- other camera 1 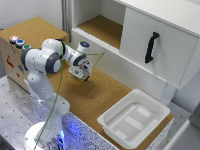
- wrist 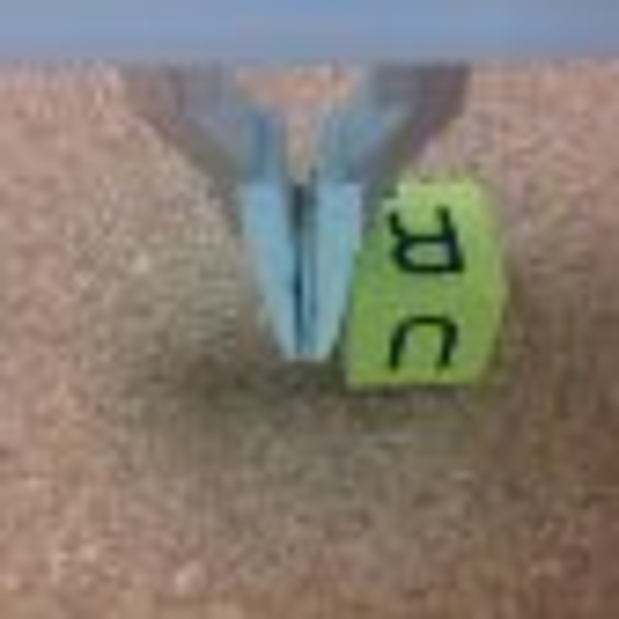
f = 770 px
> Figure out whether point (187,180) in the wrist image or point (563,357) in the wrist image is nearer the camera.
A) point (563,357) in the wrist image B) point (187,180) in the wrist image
A
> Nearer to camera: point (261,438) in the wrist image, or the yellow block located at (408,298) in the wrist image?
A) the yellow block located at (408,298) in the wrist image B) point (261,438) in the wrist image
A
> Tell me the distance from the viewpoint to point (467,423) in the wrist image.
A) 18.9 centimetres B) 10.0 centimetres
A
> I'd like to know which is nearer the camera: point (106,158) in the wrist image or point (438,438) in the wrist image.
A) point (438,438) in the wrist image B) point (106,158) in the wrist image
A
